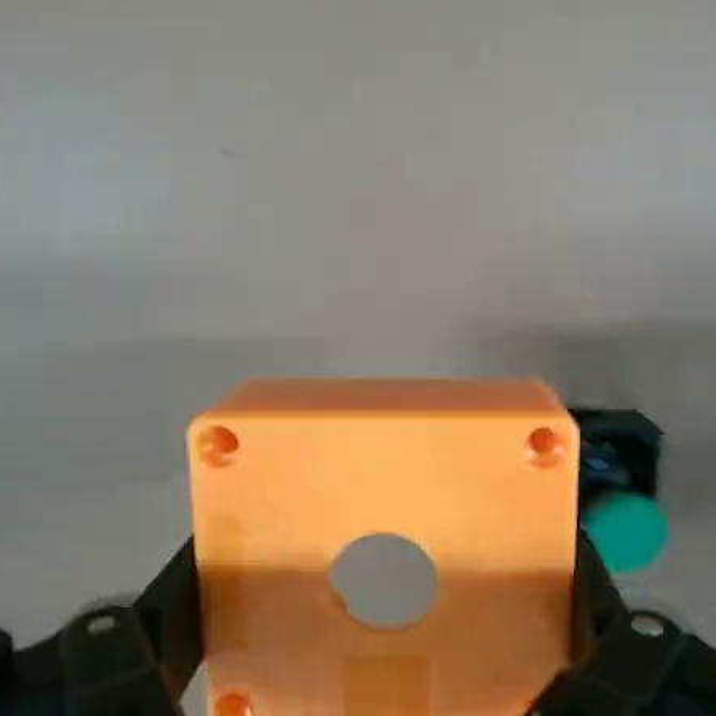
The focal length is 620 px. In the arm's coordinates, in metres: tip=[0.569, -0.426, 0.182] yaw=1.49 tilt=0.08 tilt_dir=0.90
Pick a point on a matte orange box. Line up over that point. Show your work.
Matte orange box: pixel (387, 501)
Going straight down, the gripper lands at: (396, 542)
Error right in the picture ≈ -0.002 m
Error up in the picture ≈ 0.026 m
Picture right, in the arm's axes = (cos(yaw), sin(yaw)) = (cos(1.49), sin(1.49)) = (0.081, 0.997)
Picture up, in the arm's axes = (-sin(yaw), cos(yaw)) = (-0.997, 0.081)
Move = error right · picture right + error up · picture up = -0.002 · (0.081, 0.997) + 0.026 · (-0.997, 0.081) = (-0.026, 0.000) m
Target = tip + move = (0.569, -0.426) + (-0.026, 0.000) = (0.543, -0.426) m
Length of the move = √((-0.026)² + 0.000²) = 0.026 m
Lined up to begin with (within 0.02 m)? 0.026 ≥ 0.02, so no
